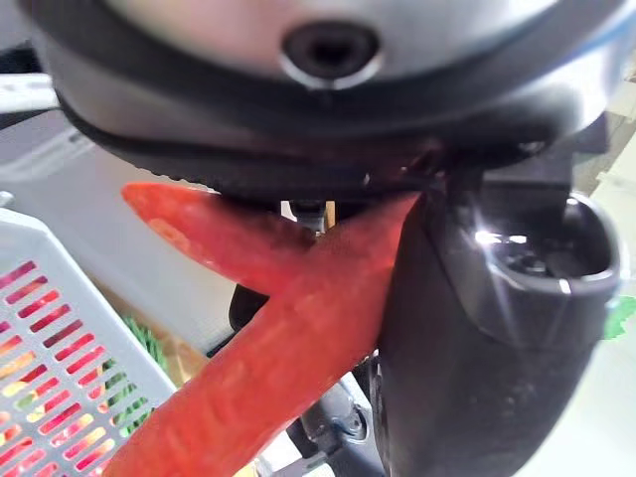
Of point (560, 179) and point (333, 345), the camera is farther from point (333, 345).
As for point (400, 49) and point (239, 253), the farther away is point (239, 253).
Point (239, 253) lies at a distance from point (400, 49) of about 0.07 m.
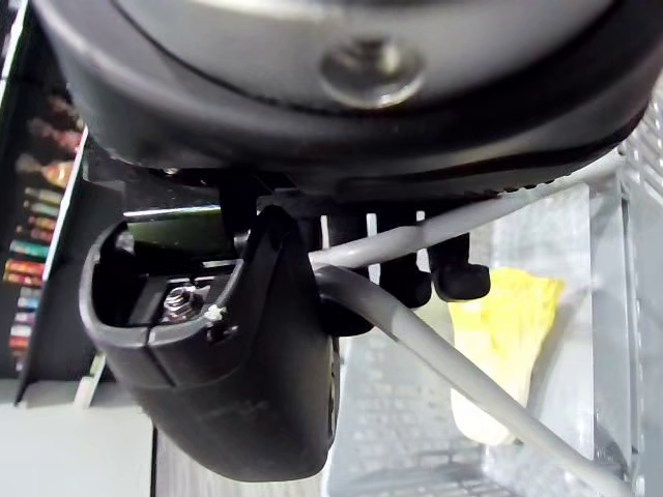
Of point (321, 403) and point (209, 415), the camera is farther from point (321, 403).
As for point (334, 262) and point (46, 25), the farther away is point (334, 262).
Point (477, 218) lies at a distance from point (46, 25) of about 0.11 m.
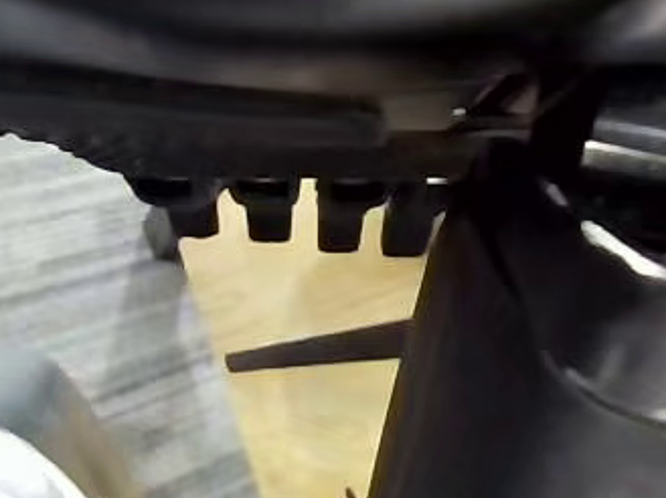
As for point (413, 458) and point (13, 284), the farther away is point (13, 284).
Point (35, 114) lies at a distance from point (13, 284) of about 0.68 m.
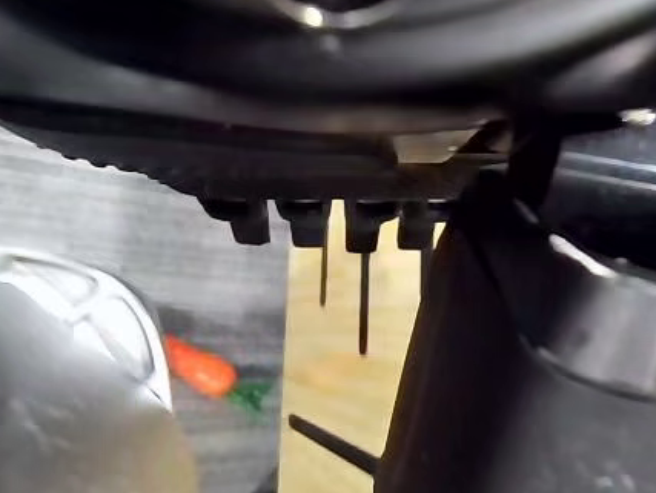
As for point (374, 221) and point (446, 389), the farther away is point (374, 221).
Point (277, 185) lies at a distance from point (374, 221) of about 0.04 m.
